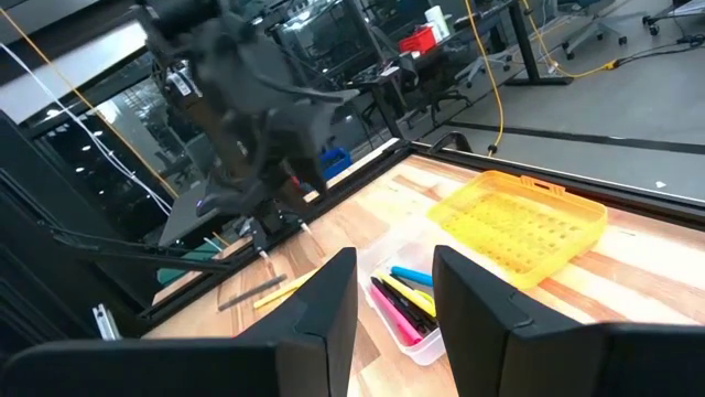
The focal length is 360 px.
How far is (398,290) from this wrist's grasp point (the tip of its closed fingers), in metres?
0.362

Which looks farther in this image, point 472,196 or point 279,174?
point 472,196

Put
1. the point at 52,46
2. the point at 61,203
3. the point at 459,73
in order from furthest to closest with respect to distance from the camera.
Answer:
the point at 459,73, the point at 52,46, the point at 61,203

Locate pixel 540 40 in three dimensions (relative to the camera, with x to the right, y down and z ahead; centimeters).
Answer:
(173.3, -151.0, 338.9)

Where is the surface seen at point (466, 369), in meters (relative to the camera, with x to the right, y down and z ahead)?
(0.023, 0.037, 0.077)

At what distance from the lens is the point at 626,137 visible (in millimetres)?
1964

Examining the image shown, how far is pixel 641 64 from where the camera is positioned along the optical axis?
258.0cm

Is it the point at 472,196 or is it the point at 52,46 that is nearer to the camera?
the point at 472,196

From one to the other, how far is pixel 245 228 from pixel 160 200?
278.4 centimetres

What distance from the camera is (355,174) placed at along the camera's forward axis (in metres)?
0.886

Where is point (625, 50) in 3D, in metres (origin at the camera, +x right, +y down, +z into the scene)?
(2.178, -1.210, 2.890)

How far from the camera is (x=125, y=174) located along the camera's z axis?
3.125m

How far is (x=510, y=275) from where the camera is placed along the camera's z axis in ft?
1.267

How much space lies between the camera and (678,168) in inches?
62.83

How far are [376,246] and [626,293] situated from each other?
1.006 feet

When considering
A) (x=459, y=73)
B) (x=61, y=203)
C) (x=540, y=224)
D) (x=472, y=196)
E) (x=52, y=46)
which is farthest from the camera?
(x=459, y=73)

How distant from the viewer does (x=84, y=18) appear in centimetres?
271.6

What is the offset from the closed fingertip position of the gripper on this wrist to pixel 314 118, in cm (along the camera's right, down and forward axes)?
(-5.5, -9.6, 24.0)

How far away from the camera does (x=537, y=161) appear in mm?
2187

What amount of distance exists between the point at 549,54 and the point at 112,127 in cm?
407.3

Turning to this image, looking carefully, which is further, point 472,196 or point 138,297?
point 138,297

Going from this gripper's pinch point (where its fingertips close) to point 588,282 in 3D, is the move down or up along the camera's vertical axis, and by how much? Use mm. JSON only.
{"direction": "down", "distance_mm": 66}

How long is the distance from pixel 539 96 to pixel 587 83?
0.353 m

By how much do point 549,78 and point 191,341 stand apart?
3602 mm

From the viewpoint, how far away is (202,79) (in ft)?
0.917

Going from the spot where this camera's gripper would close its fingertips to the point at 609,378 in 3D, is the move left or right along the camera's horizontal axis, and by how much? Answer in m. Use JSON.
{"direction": "right", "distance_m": 0.017}

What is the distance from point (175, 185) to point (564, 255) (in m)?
3.539
